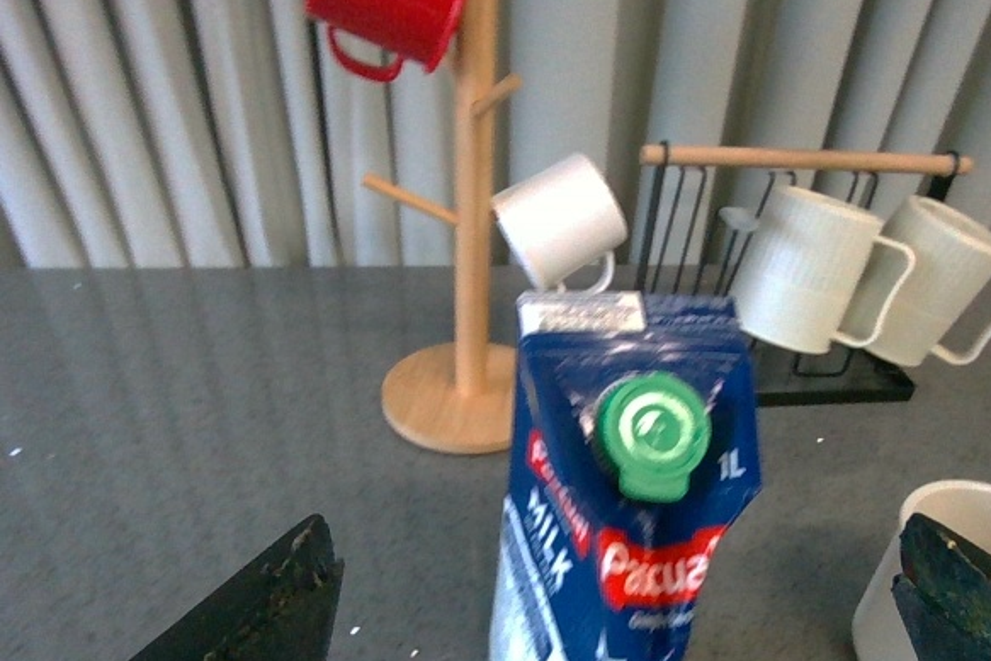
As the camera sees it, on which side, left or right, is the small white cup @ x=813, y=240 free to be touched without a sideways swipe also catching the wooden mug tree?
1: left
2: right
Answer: 2: right
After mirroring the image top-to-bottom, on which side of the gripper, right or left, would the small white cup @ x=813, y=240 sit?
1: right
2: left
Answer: 1: right
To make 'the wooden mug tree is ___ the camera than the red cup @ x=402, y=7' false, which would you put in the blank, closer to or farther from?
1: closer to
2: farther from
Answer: 1: closer to
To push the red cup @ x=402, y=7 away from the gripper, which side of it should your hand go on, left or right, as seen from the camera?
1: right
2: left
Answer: 1: right
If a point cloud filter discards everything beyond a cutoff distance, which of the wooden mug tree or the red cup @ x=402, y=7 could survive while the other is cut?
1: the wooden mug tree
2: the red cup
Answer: 2: the red cup
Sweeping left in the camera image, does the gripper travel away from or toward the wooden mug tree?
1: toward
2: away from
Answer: 1: toward
